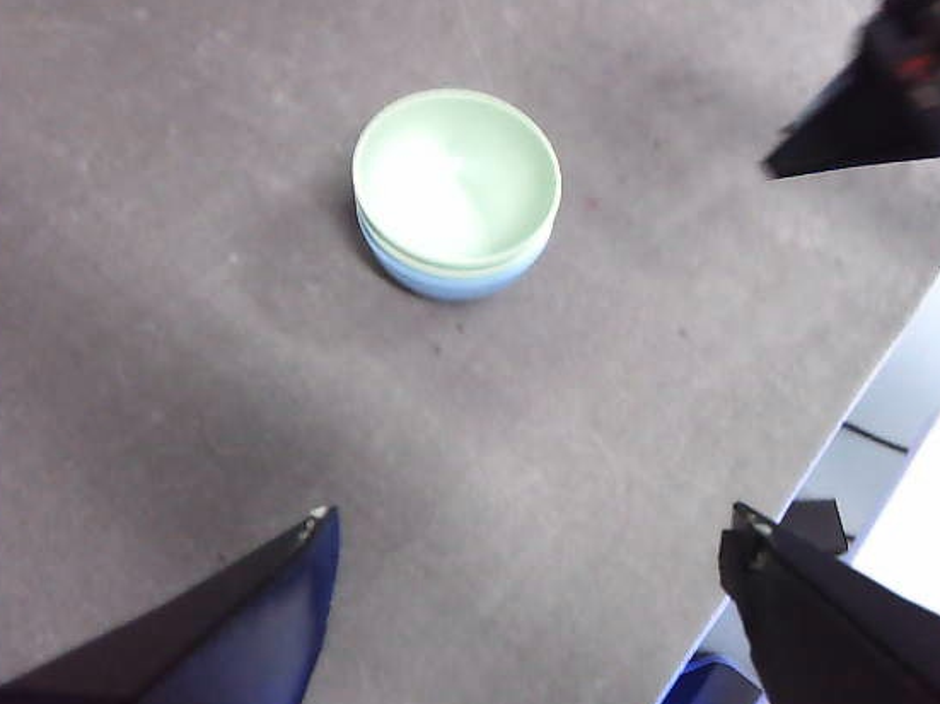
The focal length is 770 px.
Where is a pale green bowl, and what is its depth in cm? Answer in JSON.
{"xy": [458, 178], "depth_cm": 60.4}
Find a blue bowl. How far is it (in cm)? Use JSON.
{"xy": [435, 285], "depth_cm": 53.4}
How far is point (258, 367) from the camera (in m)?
0.526
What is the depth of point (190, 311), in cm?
53.9
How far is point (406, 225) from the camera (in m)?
0.583
